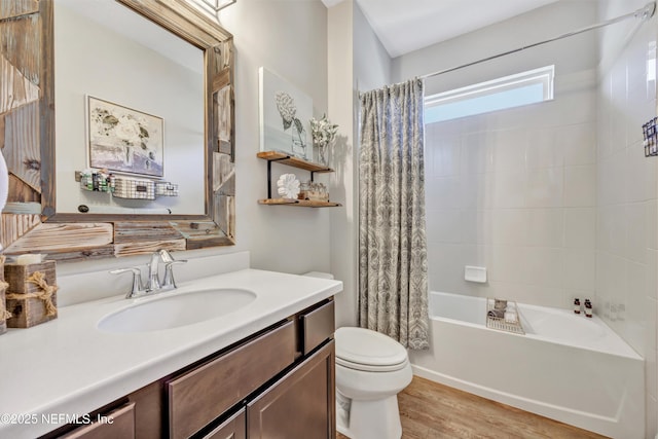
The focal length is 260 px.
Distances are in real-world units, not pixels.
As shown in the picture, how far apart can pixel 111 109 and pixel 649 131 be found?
2.24 meters

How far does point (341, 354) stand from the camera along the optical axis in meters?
1.37

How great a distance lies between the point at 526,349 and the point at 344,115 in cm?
189

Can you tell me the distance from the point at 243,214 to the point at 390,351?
1.05 metres

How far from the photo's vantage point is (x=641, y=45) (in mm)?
1368

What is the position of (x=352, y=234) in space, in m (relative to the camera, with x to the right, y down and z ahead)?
(0.17, 0.11, 1.92)

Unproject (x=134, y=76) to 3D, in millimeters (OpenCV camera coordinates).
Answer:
(-694, -509, 939)

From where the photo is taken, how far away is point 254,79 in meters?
1.41

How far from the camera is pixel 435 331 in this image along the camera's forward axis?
71.7 inches

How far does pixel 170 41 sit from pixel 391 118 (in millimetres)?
1375

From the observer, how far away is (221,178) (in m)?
1.21

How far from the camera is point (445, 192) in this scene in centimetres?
244

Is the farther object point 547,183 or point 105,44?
point 547,183

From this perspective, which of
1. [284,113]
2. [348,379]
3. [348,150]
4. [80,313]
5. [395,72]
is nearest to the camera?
[80,313]

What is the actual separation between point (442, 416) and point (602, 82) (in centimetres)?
240

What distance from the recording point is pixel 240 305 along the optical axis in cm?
97

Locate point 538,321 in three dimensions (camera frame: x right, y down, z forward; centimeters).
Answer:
(158, 77, 199)

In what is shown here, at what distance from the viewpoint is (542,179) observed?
206cm

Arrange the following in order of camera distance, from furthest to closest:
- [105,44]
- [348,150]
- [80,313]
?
[348,150] → [105,44] → [80,313]

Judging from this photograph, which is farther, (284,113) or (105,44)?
(284,113)

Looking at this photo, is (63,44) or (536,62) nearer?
(63,44)

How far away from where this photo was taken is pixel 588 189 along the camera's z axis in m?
1.92

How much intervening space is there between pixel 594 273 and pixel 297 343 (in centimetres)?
228
